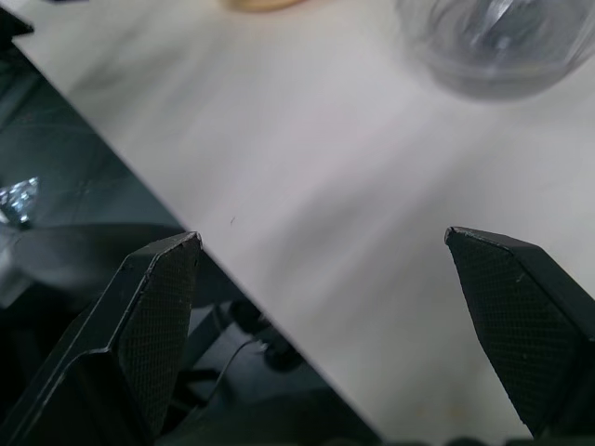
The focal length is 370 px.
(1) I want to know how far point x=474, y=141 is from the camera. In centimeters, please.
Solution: 17.7 cm
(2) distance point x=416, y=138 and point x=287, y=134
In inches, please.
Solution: 2.9 in
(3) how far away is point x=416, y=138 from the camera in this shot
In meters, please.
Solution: 0.188 m
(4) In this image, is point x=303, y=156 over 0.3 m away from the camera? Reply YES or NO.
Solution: NO
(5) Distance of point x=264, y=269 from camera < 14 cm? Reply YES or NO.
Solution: NO
